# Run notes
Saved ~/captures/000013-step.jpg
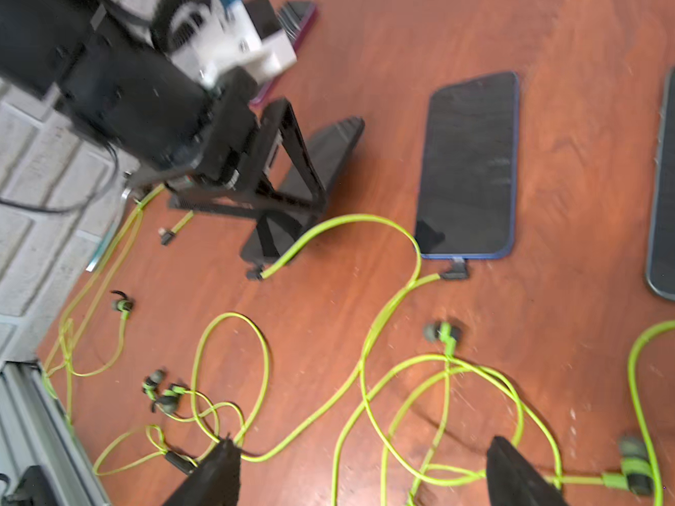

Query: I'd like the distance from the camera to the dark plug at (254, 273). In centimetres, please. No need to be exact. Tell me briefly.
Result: The dark plug at (254, 273) sits 31 cm from the camera.
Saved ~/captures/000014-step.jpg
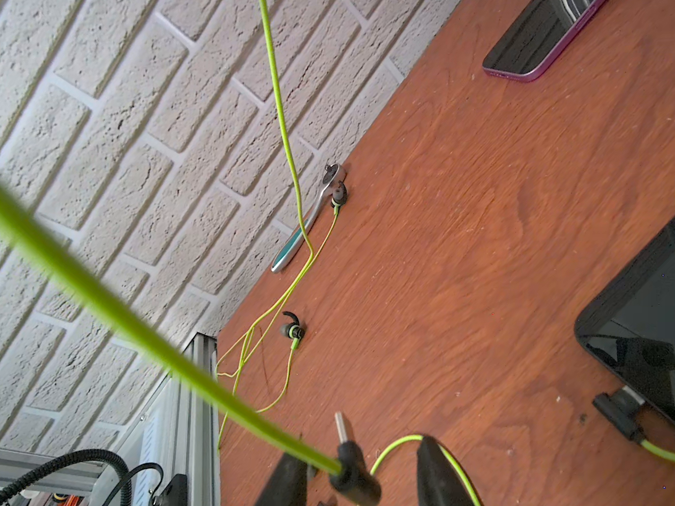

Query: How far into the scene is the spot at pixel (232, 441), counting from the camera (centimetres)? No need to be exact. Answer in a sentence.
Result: The distance from the camera to the spot at pixel (232, 441) comes out to 33 cm.
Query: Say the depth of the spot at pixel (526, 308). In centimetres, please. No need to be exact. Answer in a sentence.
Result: The estimated depth of the spot at pixel (526, 308) from the camera is 17 cm.
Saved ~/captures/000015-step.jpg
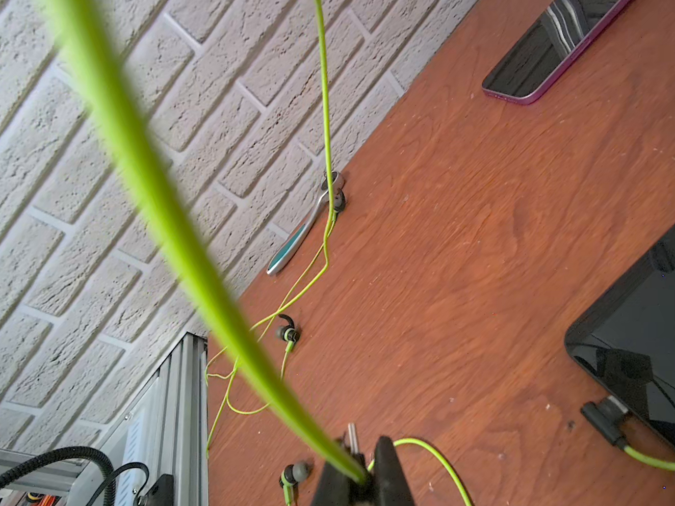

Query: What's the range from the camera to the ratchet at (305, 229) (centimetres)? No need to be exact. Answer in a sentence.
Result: The image puts the ratchet at (305, 229) at a depth of 43 cm.
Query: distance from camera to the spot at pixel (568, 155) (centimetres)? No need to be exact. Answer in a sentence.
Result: The distance between the lens and the spot at pixel (568, 155) is 21 cm.
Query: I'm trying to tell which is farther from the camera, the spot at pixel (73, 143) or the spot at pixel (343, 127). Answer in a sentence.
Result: Between the spot at pixel (73, 143) and the spot at pixel (343, 127), the one lying at greater depth is the spot at pixel (343, 127).
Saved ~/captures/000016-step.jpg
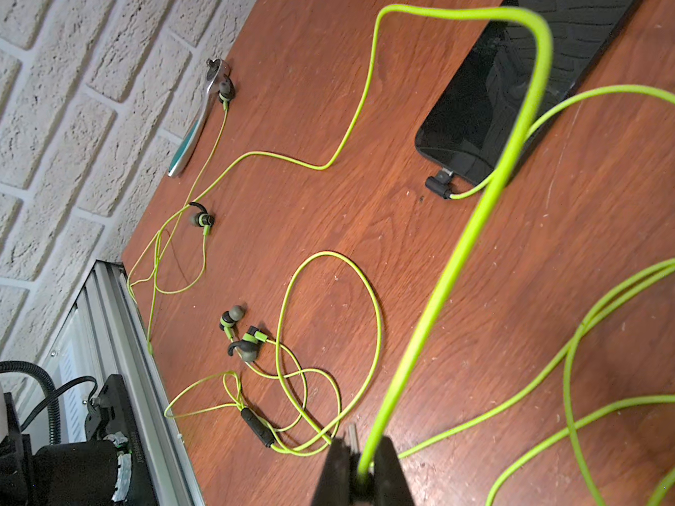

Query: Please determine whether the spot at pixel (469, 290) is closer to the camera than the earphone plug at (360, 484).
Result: no
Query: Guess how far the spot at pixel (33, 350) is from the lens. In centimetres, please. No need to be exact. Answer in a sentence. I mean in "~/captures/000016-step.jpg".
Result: Seen from the camera, the spot at pixel (33, 350) lies at a depth of 55 cm.
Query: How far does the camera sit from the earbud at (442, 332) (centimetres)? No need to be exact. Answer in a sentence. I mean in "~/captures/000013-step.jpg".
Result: The earbud at (442, 332) has a depth from the camera of 22 cm.
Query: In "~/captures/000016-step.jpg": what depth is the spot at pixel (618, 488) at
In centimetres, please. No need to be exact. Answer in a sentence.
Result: By my estimate, the spot at pixel (618, 488) is 12 cm from the camera.
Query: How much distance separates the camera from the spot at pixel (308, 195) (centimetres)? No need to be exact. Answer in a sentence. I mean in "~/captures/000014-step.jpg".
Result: Relative to the camera, the spot at pixel (308, 195) sits at a depth of 52 cm.
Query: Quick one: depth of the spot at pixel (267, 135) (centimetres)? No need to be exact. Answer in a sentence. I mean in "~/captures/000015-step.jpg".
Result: By my estimate, the spot at pixel (267, 135) is 48 cm from the camera.
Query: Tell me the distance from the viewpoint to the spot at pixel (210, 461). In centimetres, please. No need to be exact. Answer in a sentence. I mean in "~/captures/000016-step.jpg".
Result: The image puts the spot at pixel (210, 461) at a depth of 27 cm.
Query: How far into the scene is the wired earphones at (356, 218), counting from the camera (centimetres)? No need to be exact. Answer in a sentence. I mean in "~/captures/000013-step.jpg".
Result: The camera sees the wired earphones at (356, 218) at a depth of 29 cm.
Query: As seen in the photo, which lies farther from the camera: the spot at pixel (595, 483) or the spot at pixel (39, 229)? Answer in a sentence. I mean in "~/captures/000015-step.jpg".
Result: Measured from the camera, the farther of the spot at pixel (595, 483) and the spot at pixel (39, 229) is the spot at pixel (39, 229).
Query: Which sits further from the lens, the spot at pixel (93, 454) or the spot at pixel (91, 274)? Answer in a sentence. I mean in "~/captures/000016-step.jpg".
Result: Seen from the camera, of the spot at pixel (91, 274) and the spot at pixel (93, 454) the further one is the spot at pixel (91, 274).
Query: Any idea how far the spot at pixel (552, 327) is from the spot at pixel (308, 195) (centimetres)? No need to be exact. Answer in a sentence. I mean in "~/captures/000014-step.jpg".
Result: The spot at pixel (552, 327) and the spot at pixel (308, 195) are 41 cm apart.
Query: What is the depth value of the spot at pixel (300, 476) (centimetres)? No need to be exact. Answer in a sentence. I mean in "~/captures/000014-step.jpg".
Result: The camera is separated from the spot at pixel (300, 476) by 8 cm.
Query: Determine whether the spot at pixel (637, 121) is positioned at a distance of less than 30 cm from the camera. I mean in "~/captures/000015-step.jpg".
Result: yes
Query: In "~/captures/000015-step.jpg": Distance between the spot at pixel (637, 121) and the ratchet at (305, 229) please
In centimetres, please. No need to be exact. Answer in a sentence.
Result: The 3D distance between the spot at pixel (637, 121) and the ratchet at (305, 229) comes to 33 cm.
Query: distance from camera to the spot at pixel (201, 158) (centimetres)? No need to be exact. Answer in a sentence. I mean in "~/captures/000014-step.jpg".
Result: Looking through the camera, the spot at pixel (201, 158) is about 46 cm away.
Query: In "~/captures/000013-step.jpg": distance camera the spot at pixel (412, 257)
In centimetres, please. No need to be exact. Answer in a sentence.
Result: The distance between the lens and the spot at pixel (412, 257) is 26 cm.
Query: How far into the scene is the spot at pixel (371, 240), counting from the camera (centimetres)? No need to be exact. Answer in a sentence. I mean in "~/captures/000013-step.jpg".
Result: The z-distance from the camera to the spot at pixel (371, 240) is 28 cm.
